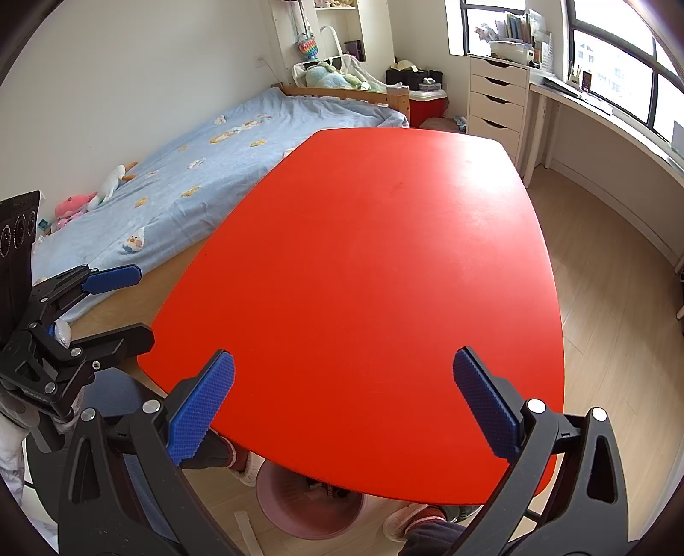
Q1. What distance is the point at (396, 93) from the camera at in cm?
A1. 77.4cm

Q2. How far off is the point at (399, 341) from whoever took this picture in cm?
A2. 25.2cm

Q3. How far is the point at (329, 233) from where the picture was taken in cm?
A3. 37.2cm

